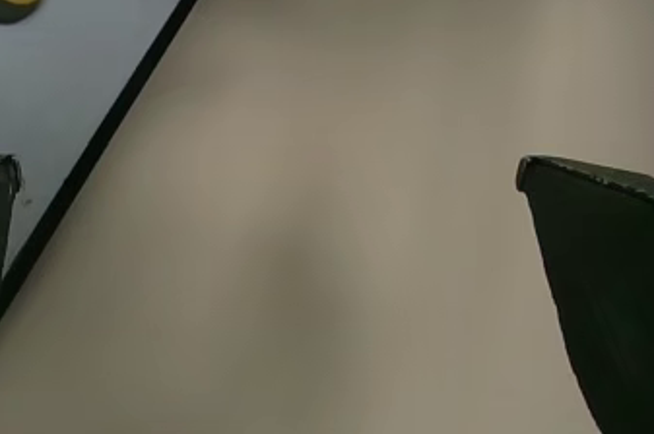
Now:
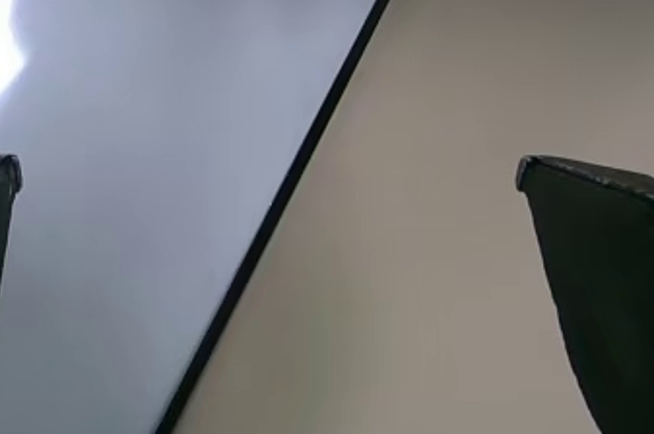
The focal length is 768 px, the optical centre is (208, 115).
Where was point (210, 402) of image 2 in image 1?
[41, 300]
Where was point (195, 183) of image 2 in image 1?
[37, 78]
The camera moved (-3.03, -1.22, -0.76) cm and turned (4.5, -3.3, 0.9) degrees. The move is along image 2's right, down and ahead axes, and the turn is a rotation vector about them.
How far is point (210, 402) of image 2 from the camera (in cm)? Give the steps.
Same point in image 1: (41, 300)
Lens distortion: small
Without the rotation = (41, 300) rotated by (-4.5, 3.3, -0.9) degrees = (87, 365)
Shift in x = 87 - 210 = -123 px
Pixels from centre = 87 - 208 = -121 px
Depth = (focal length · move right - pixels from centre · move ahead) / shift = (768 · (-3.03) - (-121) · (-0.76)) / (-123) = (-2327.04 - 91.96) / (-123) = -2419 / (-123) = 19.7 cm
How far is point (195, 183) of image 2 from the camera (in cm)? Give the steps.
Same point in image 1: (37, 78)
Lens distortion: small
Without the rotation = (37, 78) rotated by (-4.5, 3.3, -0.9) degrees = (83, 141)
Shift in x = 83 - 195 = -112 px
Pixels from centre = 83 - 208 = -125 px
Depth = (focal length · move right - pixels from centre · move ahead) / shift = (768 · (-3.03) - (-125) · (-0.76)) / (-112) = (-2327.04 - 95) / (-112) = -2422.04 / (-112) = 21.6 cm
